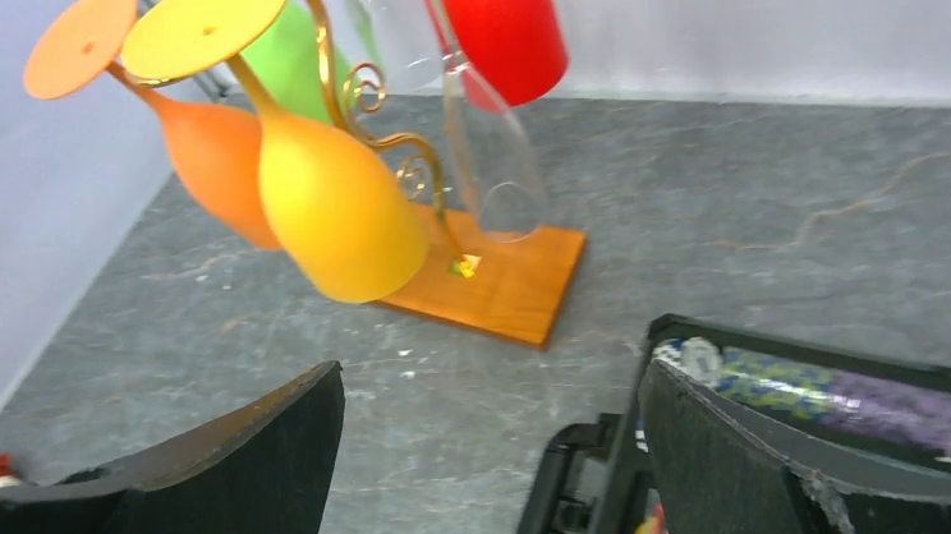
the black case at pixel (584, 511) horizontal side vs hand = right
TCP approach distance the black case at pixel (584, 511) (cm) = 5.5
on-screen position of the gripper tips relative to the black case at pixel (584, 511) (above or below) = above
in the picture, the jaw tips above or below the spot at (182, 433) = above
